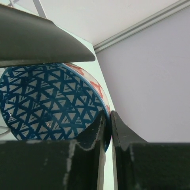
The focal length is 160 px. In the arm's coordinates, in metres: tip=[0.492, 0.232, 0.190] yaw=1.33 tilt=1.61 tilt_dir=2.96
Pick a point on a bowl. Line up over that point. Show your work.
Bowl: pixel (48, 99)
Spot straight below the gripper: (58, 132)
Offset right in the picture ≈ -0.027 m
Offset up in the picture ≈ 0.029 m
Picture right, in the arm's axes = (cos(yaw), sin(yaw)) = (cos(1.33), sin(1.33)) = (0.238, 0.971)
Picture up, in the arm's axes = (-sin(yaw), cos(yaw)) = (-0.971, 0.238)
Move = offset right × picture right + offset up × picture up = -0.027 × (0.238, 0.971) + 0.029 × (-0.971, 0.238) = (-0.035, -0.019) m
New position = tip + move = (0.492, 0.232) + (-0.035, -0.019) = (0.457, 0.213) m
Length of the move = √((-0.035)² + (-0.019)²) = 0.040 m
Lined up already (within 0.02 m)? 0.040 ≥ 0.02, so no
